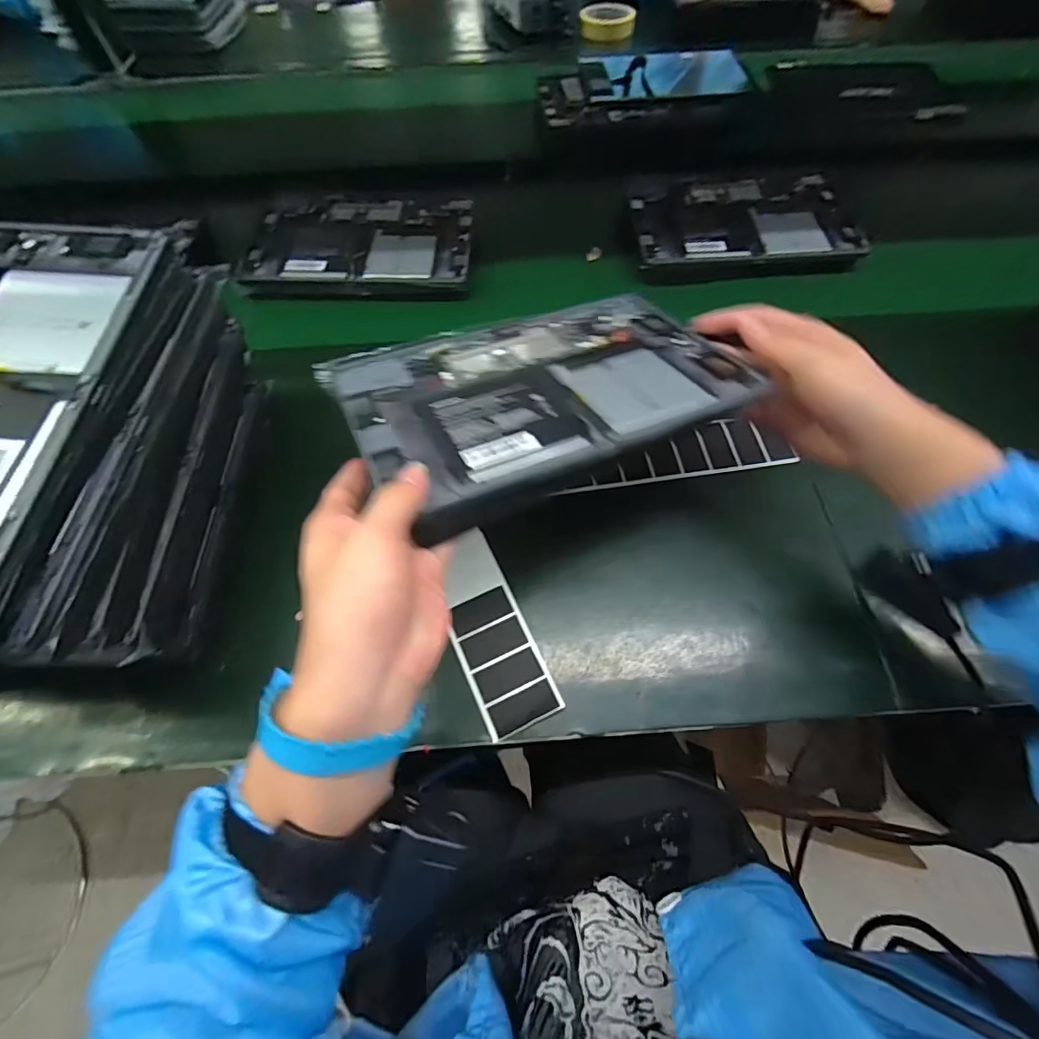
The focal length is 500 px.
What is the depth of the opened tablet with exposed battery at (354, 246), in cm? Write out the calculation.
Opposite edges: (238, 262), (470, 262)
Physical span ≈ 27.0 cm
Span in the image = 470 − 238 = 232 px
Distance from the camera = focal length × physical span ÷ span in the image = 500 × 27.0 ÷ 232 = 58.2 cm
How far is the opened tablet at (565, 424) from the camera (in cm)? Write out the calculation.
Opposite edges: (374, 485), (706, 337)
Physical span ≈ 24.6 cm
Span in the image = √((706 − 374)² + (485 − 337)²) = 363 px
Distance from the camera = focal length × physical span ÷ span in the image = 500 × 24.6 ÷ 363 = 33.9 cm
